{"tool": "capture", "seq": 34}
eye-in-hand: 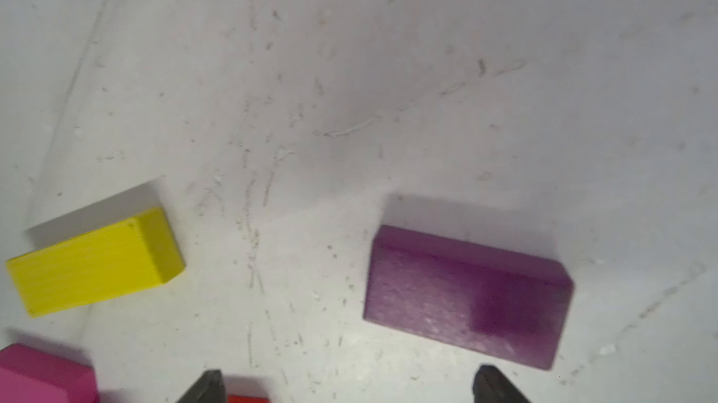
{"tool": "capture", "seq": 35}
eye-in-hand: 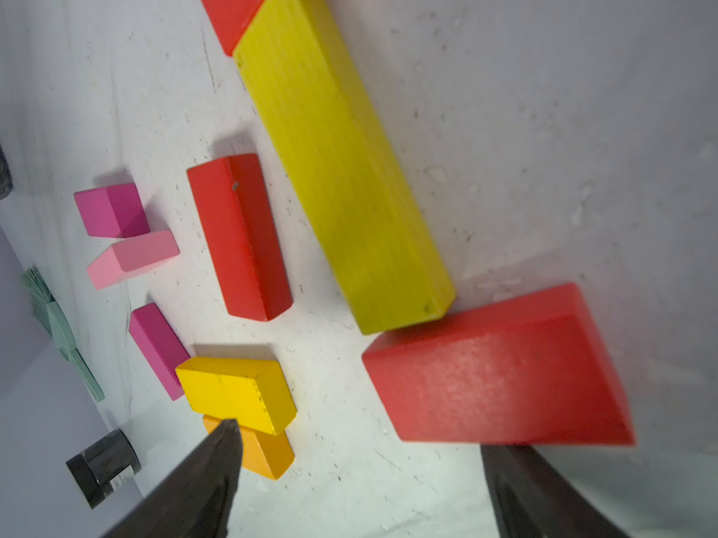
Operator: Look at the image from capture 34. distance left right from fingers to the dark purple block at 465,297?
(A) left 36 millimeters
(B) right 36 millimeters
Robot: B
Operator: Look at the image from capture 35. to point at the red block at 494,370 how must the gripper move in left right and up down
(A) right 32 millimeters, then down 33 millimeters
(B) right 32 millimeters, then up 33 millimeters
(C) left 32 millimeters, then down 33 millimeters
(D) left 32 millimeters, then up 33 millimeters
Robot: B
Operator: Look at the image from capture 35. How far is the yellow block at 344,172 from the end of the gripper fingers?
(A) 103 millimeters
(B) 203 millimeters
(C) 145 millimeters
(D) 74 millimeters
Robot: D
